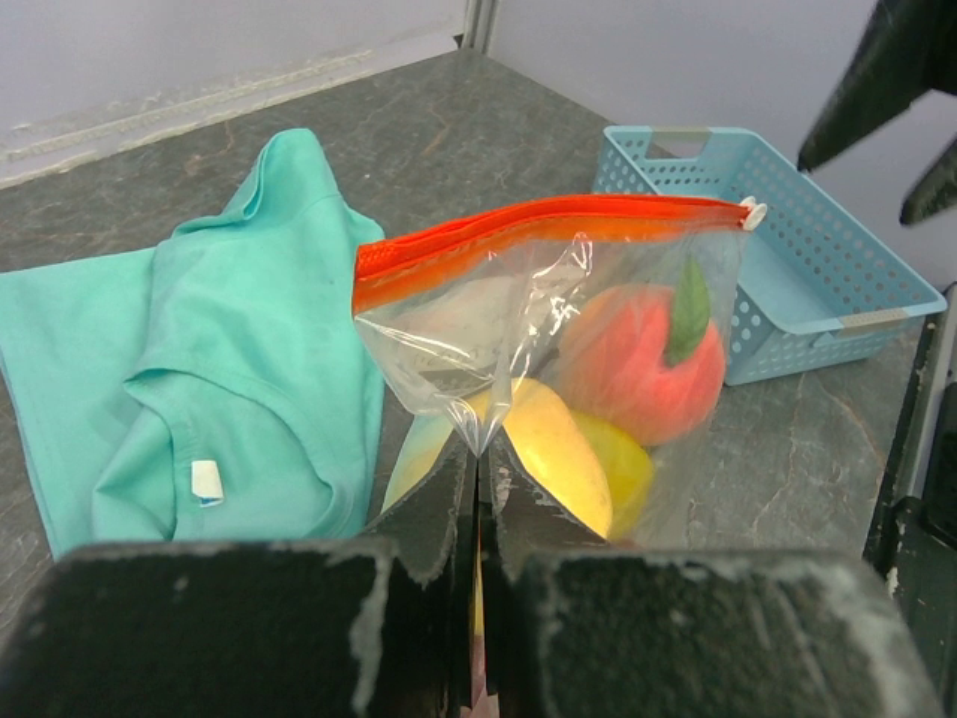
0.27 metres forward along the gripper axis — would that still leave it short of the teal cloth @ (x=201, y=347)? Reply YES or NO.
NO.

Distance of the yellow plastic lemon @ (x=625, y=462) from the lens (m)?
About 0.250 metres from the camera.

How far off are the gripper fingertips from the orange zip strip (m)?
0.052 metres.

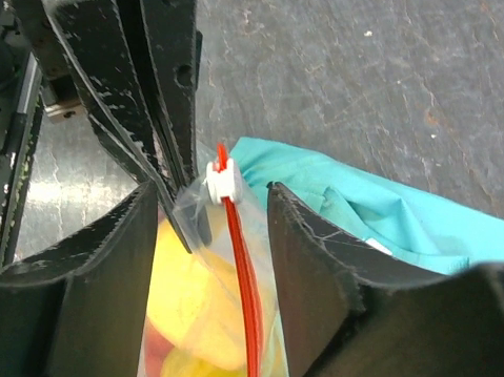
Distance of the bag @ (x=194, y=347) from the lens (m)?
About 0.217 metres from the camera.

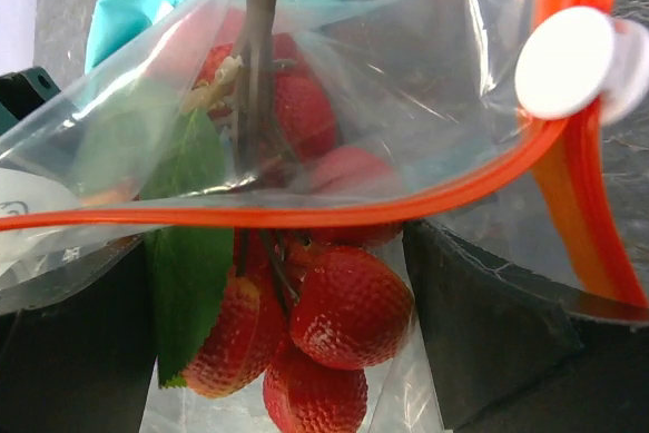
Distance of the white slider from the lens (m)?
About 0.113 metres from the camera.

